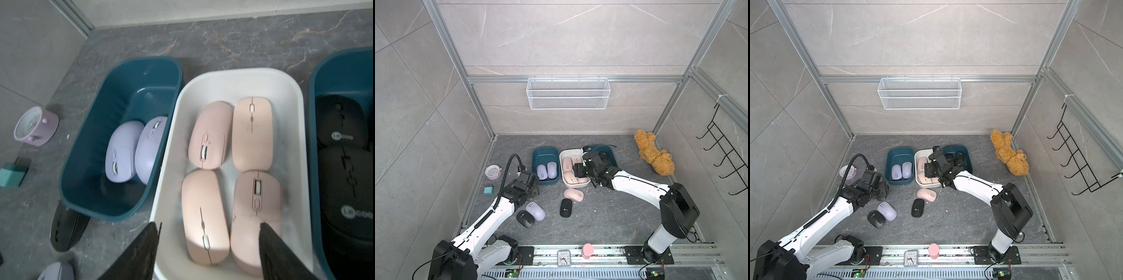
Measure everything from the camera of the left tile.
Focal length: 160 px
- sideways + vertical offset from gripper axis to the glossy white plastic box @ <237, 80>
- Right by 35 millimeters / up by 60 millimeters.
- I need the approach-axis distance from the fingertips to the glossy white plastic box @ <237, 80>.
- 165 millimeters.
